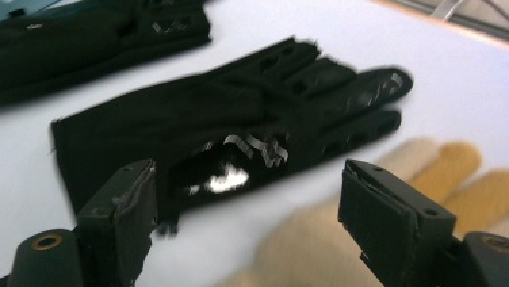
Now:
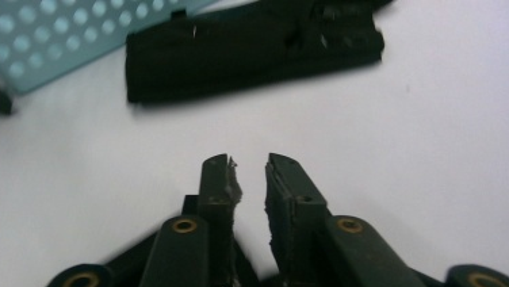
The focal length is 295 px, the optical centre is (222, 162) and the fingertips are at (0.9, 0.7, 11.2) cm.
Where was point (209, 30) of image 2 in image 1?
[42, 26]
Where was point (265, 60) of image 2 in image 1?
[101, 50]
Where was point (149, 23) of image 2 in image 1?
out of view
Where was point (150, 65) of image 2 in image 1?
out of view
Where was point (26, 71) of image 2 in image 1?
out of view
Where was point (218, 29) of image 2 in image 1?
[52, 24]
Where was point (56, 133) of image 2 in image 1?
out of view
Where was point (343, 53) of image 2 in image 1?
[175, 36]
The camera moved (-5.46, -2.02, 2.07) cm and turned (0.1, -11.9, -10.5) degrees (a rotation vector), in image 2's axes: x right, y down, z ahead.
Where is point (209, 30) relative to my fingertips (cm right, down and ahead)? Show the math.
Same point in image 1: (42, 26)
Lens distortion: small
Without the rotation = (42, 26) rotated by (-0.1, 11.9, 10.5) degrees = (142, 16)
Parallax in x = 142 - 209 = -67 px
Pixels from centre = 142 - 222 = -80 px
Depth = (focal length × move right - pixels from centre × move ahead) / parallax = (295 × (-5.46) - (-80) × 2.07) / (-67) = (-1610.7 - (-165.6)) / (-67) = -1445.1 / (-67) = 21.6 cm
Right of the camera = (x - centre x) × depth / focal length = (209 - 222) × 21.6 / 295 = -1.0 cm
Down from the camera = (y - centre y) × depth / focal length = (30 - 162) × 21.6 / 295 = -9.7 cm
From the fingertips = (right, down, depth) - fingertips = (-1.0, -9.7, 21.6) - (0.9, 0.7, 11.2) = (-1.9, -10.4, 10.4) cm
Between the fingers? no
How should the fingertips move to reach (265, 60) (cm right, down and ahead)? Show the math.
Same point in image 1: (101, 50)
Lens distortion: small
Without the rotation = (101, 50) rotated by (-0.1, 11.9, 10.5) degrees = (188, 43)
Parallax in x = 188 - 265 = -77 px
Pixels from centre = 188 - 222 = -34 px
Depth = (focal length × move right - pixels from centre × move ahead) / parallax = (295 × (-5.46) - (-34) × 2.07) / (-77) = (-1610.7 - (-70.38)) / (-77) = -1540.32 / (-77) = 20.0 cm
Right of the camera = (x - centre x) × depth / focal length = (265 - 222) × 20.0 / 295 = 2.9 cm
Down from the camera = (y - centre y) × depth / focal length = (60 - 162) × 20.0 / 295 = -6.9 cm
From the fingertips = (right, down, depth) - fingertips = (2.9, -6.9, 20.0) - (0.9, 0.7, 11.2) = (2.0, -7.6, 8.8) cm
Between the fingers? no
